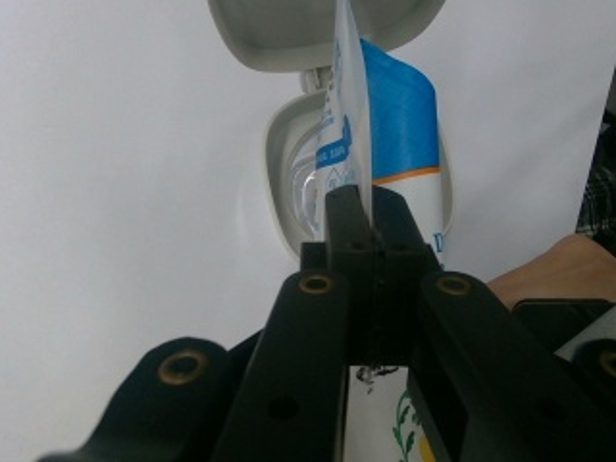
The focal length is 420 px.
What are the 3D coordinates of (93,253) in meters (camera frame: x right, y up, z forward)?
(-0.134, -0.014, 0.270)

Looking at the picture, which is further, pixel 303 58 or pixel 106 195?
pixel 106 195

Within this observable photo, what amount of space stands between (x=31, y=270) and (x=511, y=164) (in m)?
0.314

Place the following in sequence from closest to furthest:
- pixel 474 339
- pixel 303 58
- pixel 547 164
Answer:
pixel 474 339, pixel 303 58, pixel 547 164

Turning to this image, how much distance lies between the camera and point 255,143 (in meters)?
0.270

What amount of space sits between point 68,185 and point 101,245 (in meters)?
0.044

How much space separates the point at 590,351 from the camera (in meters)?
0.061

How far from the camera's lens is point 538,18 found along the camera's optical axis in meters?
0.272

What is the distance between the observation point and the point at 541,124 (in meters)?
0.269

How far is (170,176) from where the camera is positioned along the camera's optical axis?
0.271m

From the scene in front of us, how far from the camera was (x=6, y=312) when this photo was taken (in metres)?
0.270

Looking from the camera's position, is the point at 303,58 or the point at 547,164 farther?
the point at 547,164

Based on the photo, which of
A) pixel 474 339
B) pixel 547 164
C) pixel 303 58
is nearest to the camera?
pixel 474 339

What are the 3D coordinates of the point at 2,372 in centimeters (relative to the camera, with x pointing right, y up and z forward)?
(-18.8, -8.8, 26.8)

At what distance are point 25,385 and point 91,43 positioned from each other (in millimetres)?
220

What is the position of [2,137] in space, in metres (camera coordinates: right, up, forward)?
(-0.193, 0.059, 0.276)

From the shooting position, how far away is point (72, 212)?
0.892 ft

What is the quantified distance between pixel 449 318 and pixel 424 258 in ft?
0.068

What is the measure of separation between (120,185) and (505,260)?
0.251 meters

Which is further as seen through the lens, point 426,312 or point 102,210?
point 102,210

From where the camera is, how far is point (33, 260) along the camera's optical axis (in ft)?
0.889

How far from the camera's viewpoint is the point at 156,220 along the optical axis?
0.270 meters

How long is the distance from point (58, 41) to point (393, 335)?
0.297 metres
